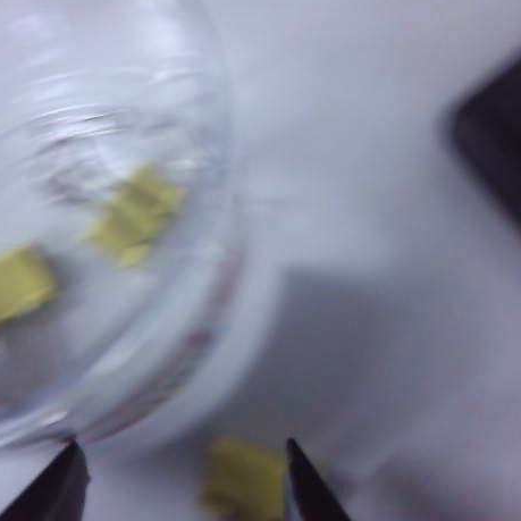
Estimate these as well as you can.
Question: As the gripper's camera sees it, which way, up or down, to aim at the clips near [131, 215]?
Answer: up

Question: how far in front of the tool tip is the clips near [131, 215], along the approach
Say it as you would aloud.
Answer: six centimetres

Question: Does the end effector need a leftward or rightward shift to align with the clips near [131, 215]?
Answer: left

